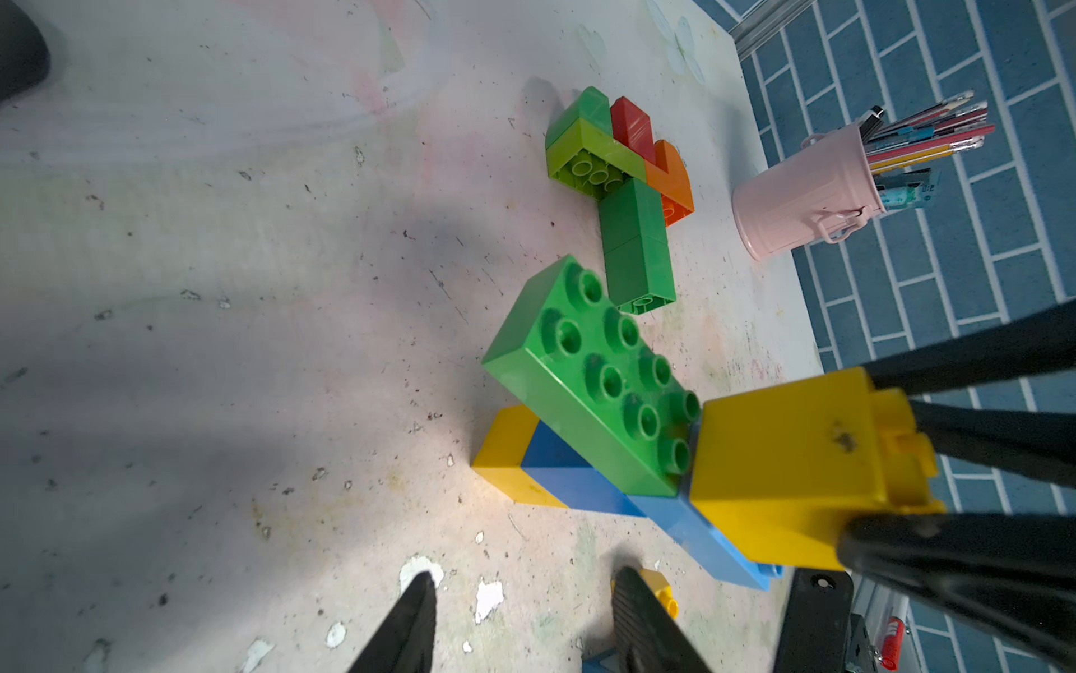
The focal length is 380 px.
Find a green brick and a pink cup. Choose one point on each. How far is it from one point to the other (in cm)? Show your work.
Green brick: pixel (569, 356), depth ≈ 8.8 cm
Pink cup: pixel (816, 197), depth ≈ 38.5 cm
Offset in the image plane ≈ 32.7 cm
Depth offset = 38.5 - 8.8 = 29.7 cm
Distance = √(offset in the image plane² + depth offset²) = √(32.7² + 29.7²) = 44.2 cm
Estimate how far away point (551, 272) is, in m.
0.097
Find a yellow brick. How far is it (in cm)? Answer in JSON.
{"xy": [499, 461], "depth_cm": 16.4}
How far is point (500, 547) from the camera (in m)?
0.179
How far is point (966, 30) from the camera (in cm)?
45.7
